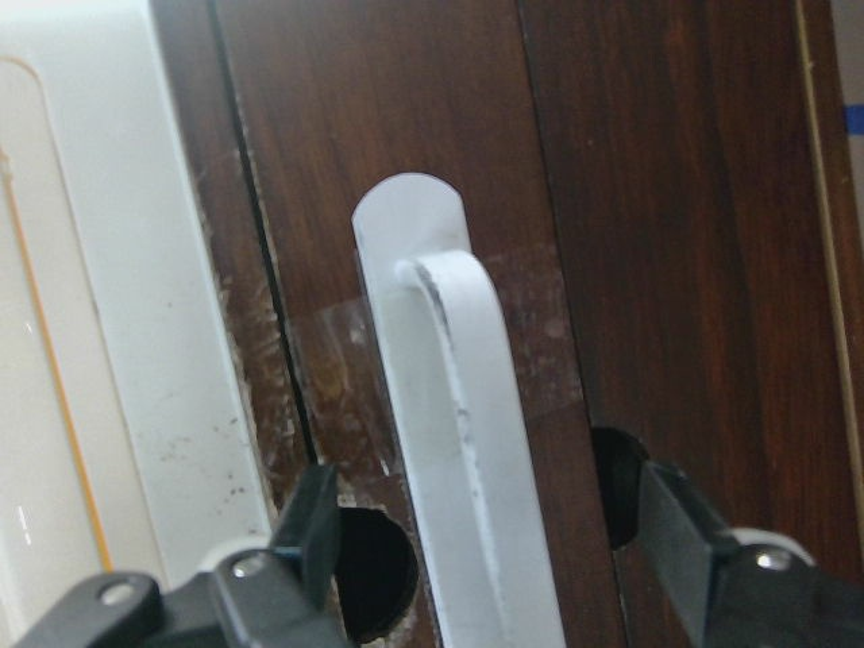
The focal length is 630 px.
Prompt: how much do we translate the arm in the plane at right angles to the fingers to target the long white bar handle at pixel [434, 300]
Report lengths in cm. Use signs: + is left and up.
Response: 1.3, 4.6

